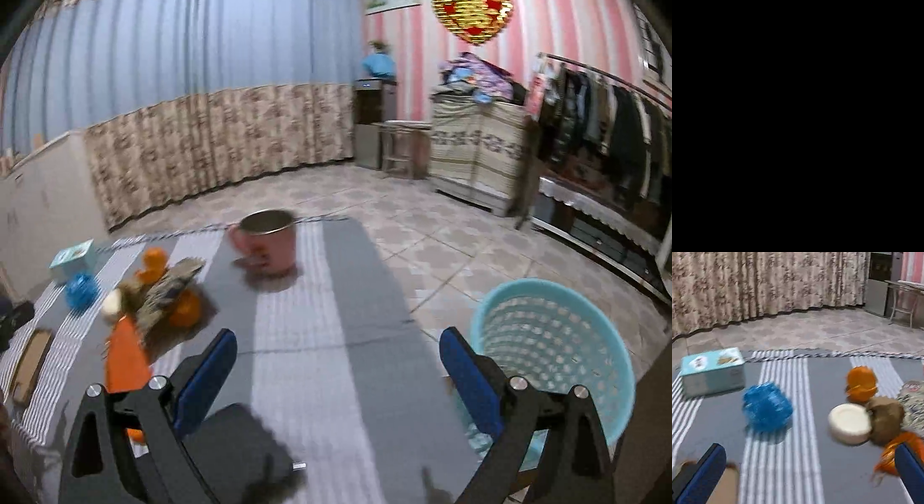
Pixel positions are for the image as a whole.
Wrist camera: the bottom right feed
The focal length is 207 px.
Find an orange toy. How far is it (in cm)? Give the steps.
Position in the image: (861, 384)
Opposite edges: (846, 385), (877, 385)
Apparent size = 877 - 846 = 31 px
True size: about 4.8 cm
Distance = focal length * true size / apparent size = 207 * 4.8 / 31 = 32.1 cm
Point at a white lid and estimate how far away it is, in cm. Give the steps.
Position in the image: (849, 424)
Opposite edges: (828, 427), (871, 421)
Apparent size = sqrt((871 - 828)^2 + (427 - 421)^2) = 43 px
True size: about 5.5 cm
Distance = focal length * true size / apparent size = 207 * 5.5 / 43 = 26.5 cm
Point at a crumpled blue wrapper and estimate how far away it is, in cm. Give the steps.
Position in the image: (767, 408)
Opposite edges: (746, 416), (787, 397)
Apparent size = sqrt((787 - 746)^2 + (416 - 397)^2) = 45 px
True size: about 5.7 cm
Distance = focal length * true size / apparent size = 207 * 5.7 / 45 = 26.2 cm
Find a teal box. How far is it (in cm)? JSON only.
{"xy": [712, 372], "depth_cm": 29.8}
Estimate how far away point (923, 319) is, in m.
2.207
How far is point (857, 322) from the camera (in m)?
2.287
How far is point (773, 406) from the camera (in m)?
0.241
